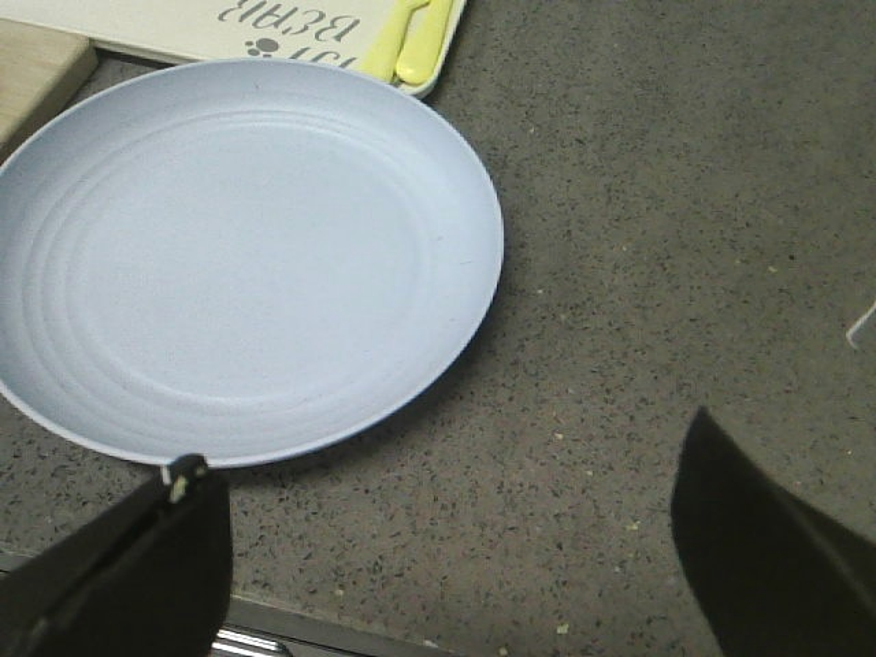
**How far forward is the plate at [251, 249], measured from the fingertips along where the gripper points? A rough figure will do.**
About 21 cm.

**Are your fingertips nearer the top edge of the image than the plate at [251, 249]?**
No.

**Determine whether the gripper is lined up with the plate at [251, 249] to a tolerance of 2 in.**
No.

